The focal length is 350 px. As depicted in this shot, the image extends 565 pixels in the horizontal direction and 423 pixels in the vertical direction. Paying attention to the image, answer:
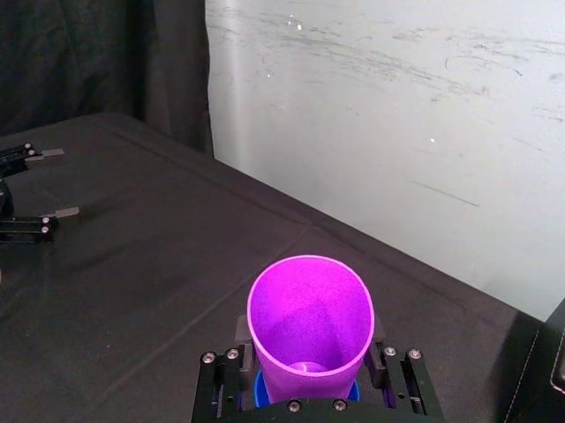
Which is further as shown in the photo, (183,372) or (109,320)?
(109,320)

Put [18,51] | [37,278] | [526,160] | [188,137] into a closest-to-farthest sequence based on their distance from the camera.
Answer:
1. [37,278]
2. [526,160]
3. [18,51]
4. [188,137]

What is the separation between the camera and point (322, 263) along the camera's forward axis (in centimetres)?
17.2

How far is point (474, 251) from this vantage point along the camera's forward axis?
25.03 inches

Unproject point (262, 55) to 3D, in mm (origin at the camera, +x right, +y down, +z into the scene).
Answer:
(-53, -366, 781)

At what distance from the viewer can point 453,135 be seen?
575mm

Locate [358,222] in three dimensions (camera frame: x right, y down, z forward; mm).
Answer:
(167, 12, 799)

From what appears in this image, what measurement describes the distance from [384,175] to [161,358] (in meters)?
0.54

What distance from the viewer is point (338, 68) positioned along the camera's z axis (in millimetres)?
666

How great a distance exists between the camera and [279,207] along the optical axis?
0.50 meters

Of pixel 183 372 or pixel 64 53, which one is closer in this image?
pixel 183 372

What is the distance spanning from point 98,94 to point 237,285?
59.5cm

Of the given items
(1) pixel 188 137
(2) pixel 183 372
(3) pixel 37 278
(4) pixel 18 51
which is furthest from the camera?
(1) pixel 188 137

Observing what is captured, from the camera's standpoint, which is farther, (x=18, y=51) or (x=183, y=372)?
(x=18, y=51)

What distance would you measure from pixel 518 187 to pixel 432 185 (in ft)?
0.45

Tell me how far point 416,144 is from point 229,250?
40.4 cm

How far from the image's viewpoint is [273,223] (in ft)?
1.53

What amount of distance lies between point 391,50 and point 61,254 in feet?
1.90

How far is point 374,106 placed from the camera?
648mm

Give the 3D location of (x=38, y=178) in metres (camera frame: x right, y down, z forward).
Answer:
(-0.387, -0.060, 0.537)

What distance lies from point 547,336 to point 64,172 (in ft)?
2.15

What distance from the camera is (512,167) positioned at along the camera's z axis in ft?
1.76

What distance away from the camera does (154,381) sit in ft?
0.95
